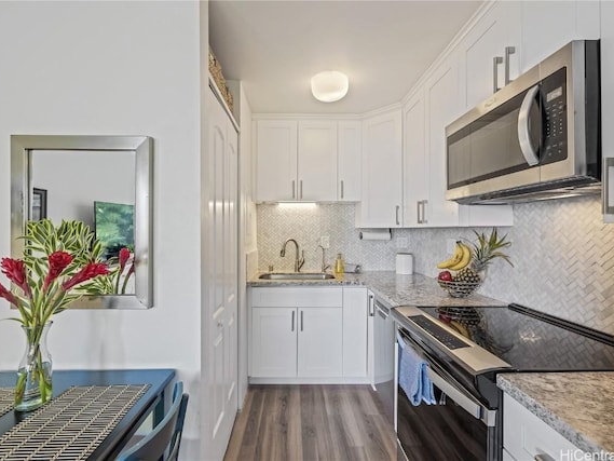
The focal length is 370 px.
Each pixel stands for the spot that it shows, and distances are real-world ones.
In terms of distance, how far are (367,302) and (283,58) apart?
76.8 inches

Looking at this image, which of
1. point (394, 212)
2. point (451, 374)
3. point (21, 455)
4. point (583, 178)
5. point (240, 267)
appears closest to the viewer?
point (21, 455)

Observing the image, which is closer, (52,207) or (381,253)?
(52,207)

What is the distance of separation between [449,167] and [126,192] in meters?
1.54

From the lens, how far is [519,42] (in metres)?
1.51

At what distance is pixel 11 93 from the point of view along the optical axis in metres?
1.55

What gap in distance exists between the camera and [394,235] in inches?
150

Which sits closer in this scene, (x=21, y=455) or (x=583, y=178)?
(x=21, y=455)

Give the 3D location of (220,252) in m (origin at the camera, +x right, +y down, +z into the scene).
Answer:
(-0.47, 0.12, 2.04)

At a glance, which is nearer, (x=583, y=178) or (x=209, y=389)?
(x=583, y=178)

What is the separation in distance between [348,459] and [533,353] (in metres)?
1.35

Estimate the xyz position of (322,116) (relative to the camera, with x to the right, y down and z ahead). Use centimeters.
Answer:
(14, -107, 350)

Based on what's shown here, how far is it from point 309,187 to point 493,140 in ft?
6.99

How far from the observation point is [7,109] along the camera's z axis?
1.55 meters

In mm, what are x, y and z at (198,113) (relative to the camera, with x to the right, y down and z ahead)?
(-460, -491, 1568)

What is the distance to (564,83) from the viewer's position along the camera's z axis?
1097 millimetres

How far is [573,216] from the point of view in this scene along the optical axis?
5.28ft

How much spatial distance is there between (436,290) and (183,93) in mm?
1992

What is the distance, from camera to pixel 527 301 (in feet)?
6.36

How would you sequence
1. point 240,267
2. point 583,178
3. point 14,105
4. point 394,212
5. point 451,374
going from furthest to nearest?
point 394,212
point 240,267
point 14,105
point 451,374
point 583,178

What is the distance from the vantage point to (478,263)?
7.34 ft

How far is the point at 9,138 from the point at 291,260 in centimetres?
258

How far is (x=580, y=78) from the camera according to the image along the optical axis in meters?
1.06
